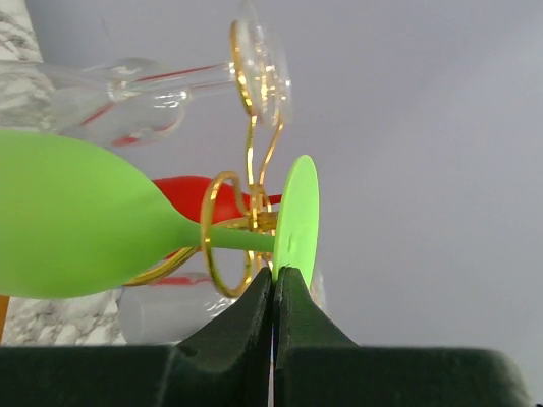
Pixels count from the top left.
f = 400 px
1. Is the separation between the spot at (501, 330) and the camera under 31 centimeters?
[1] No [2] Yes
1
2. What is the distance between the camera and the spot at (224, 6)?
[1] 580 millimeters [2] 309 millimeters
1
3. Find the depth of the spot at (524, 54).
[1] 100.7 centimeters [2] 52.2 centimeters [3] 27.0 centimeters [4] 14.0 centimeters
2
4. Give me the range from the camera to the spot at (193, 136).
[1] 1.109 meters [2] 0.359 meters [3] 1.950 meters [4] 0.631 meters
4
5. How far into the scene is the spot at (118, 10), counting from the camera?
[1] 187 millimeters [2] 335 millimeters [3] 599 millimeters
3
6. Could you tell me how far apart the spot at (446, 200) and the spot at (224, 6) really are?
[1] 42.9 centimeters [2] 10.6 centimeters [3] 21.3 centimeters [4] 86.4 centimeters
1
